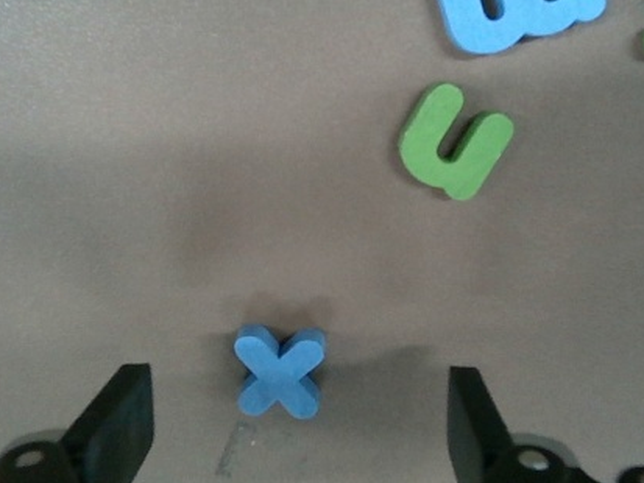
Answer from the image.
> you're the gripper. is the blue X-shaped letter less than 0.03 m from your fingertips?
Yes
